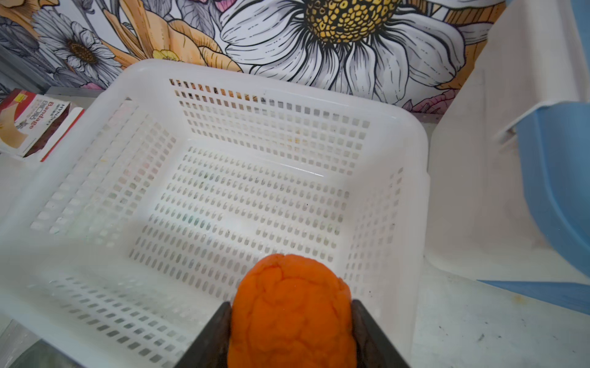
1. how far left-right is the white perforated basket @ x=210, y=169 relative to the hand
Give it in millimetres. Roughly is fine.
124 to the left
2. Advance the TCP 110 millimetres along its approach direction: would it remain short of the white perforated basket?
Yep.
3. distance from fingertips to the orange in millimetres? Roughly is fine. Number only.
19
